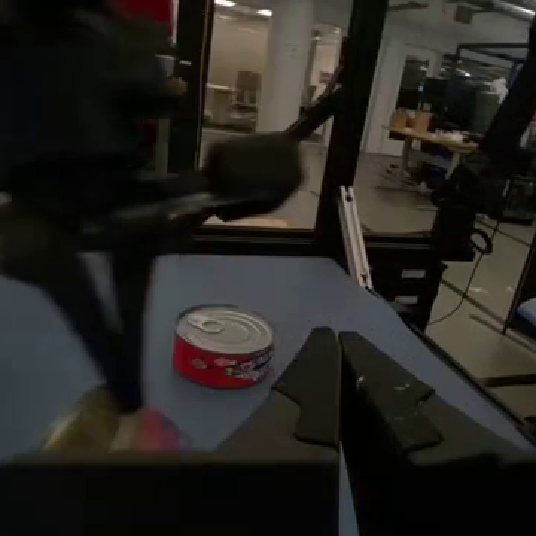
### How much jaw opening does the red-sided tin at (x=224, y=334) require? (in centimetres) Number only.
7.7

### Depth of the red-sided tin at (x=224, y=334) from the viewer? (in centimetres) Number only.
39.4

